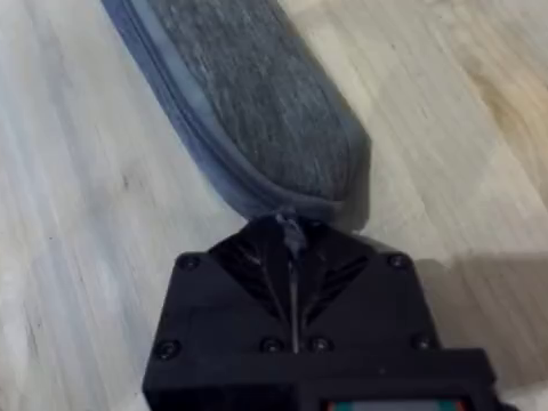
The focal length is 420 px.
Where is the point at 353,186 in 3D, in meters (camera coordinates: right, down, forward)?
(0.042, -0.010, 0.217)

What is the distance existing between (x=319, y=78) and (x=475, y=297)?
0.132 meters

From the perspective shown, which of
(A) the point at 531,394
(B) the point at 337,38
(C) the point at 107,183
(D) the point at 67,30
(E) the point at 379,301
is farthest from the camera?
(D) the point at 67,30

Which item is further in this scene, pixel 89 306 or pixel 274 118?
pixel 89 306

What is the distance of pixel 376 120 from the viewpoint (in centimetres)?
21.3

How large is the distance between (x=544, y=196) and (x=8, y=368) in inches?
14.71

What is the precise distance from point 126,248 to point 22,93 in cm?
16.2

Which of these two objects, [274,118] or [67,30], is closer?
[274,118]

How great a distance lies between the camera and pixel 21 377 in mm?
320

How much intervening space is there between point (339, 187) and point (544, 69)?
10.6cm

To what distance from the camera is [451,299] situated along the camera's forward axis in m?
0.194

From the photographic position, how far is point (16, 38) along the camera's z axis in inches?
13.40

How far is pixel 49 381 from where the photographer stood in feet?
1.005

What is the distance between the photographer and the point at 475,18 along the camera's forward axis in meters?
0.195

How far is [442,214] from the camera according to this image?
197mm

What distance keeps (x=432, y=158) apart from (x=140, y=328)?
205 mm

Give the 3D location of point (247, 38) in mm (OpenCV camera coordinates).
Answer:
(-13, -82, 205)

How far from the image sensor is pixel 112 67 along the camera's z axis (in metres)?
0.294

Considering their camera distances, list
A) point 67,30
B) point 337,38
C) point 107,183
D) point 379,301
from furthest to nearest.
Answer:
point 67,30
point 107,183
point 337,38
point 379,301

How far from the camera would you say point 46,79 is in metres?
0.323

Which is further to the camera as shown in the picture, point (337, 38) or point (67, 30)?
point (67, 30)

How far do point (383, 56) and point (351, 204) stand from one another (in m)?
0.079

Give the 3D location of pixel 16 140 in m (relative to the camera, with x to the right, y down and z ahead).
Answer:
(-0.201, -0.051, 0.334)
